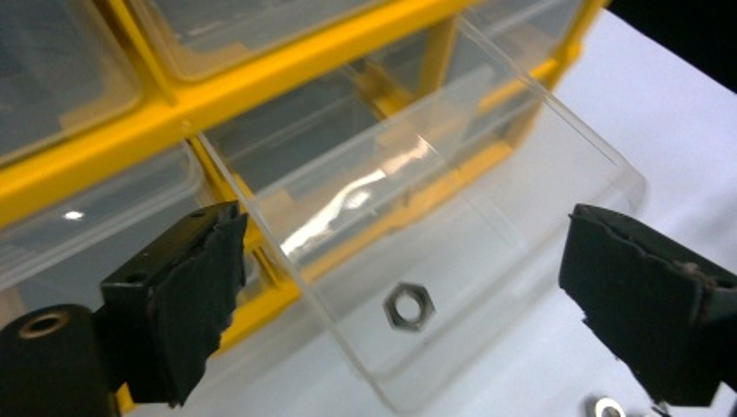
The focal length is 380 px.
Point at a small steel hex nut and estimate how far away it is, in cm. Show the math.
Location: (412, 291)
Endpoints: (385, 307), (433, 307)
Size in pixels = 433 - 385 = 48 px
Actual size ≈ 2.3 cm
Distance = focal length × actual size / size in pixels = 380 × 2.3 / 48 = 18.2 cm
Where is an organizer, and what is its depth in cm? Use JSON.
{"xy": [68, 79], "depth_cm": 9.6}
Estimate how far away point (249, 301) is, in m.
0.270
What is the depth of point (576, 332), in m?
0.298
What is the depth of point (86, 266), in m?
0.142
